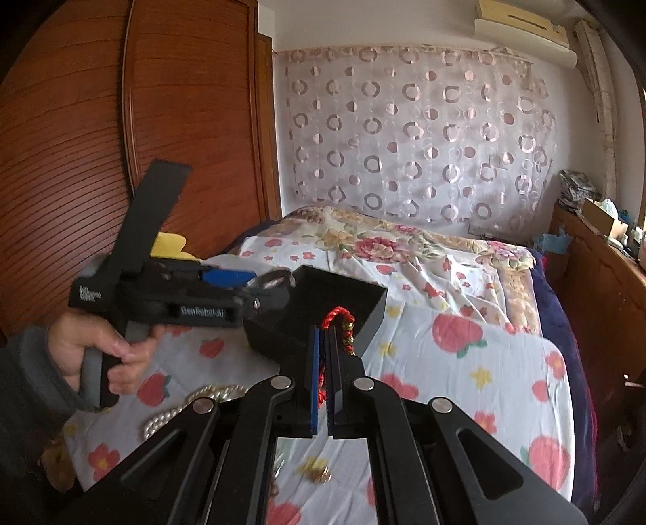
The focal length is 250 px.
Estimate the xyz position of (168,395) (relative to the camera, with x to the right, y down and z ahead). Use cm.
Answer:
(-17.8, 14.2, 22.2)

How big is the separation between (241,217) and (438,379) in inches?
46.98

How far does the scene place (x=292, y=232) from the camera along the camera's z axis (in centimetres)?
118.2

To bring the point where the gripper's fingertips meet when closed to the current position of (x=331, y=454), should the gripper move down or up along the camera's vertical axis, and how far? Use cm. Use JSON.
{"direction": "down", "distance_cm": 12.6}

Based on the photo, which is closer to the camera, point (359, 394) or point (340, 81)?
point (359, 394)

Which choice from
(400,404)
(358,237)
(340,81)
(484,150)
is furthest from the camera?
(340,81)

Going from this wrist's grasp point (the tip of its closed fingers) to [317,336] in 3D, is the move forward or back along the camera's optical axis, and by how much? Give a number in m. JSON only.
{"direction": "back", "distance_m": 0.020}

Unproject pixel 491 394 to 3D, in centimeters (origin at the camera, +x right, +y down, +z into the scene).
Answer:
(19.0, 13.7, 20.6)

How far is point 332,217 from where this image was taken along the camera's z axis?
52.68 inches

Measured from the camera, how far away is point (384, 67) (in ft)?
4.545

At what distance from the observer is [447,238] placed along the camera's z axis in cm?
116.5

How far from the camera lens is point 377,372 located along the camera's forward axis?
10.08 inches

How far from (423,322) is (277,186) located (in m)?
2.228

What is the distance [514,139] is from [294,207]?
2079mm

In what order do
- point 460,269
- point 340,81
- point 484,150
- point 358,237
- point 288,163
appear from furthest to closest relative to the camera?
point 288,163 > point 340,81 > point 484,150 > point 358,237 > point 460,269

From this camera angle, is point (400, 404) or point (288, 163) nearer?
point (400, 404)

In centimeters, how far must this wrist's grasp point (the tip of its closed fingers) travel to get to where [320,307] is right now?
21.5

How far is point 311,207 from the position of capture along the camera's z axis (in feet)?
4.741

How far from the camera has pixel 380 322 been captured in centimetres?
31.1

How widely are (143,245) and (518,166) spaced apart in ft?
7.001

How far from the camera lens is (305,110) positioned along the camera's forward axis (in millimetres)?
1826

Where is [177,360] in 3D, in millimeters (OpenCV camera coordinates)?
(-187, 115, 268)

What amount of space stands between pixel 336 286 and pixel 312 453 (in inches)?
8.27

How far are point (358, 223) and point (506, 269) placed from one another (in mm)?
803

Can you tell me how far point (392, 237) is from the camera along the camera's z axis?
121.7 cm

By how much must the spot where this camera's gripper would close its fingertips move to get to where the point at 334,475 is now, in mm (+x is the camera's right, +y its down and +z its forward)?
(10, 136, 30)

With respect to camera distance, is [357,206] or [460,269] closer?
[460,269]
